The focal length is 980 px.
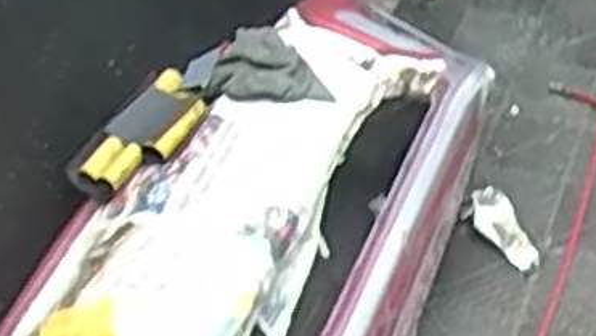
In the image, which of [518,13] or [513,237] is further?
[518,13]

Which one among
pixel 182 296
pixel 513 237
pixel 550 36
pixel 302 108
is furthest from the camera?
pixel 550 36

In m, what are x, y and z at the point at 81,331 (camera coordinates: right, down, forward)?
(-0.289, 0.219, 1.341)

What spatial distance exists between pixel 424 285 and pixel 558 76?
0.86m

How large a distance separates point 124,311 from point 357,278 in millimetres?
324

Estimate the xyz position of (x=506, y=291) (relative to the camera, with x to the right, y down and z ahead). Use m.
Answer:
(0.400, 0.237, 1.865)

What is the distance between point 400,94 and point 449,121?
7.30 inches

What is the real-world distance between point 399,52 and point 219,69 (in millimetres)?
361

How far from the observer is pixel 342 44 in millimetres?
1778

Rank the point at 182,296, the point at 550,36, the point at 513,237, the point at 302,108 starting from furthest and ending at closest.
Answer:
the point at 550,36, the point at 513,237, the point at 302,108, the point at 182,296

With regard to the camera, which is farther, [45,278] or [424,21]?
[424,21]

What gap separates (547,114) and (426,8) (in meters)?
0.56

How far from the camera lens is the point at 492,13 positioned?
2486 mm

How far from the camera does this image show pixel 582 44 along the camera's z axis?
7.681 feet

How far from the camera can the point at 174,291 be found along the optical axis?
140.0 centimetres

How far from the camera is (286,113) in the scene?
5.290 feet

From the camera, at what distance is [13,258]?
1747 mm

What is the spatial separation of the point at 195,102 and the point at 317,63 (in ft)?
0.73

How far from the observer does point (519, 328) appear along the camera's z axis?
1.81 m

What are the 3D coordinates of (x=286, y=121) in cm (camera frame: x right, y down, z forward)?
(-1.8, -7.6, 160.4)

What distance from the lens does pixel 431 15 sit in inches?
101.52

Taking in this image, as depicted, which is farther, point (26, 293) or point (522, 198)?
point (522, 198)

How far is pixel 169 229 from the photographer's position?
1.48 metres
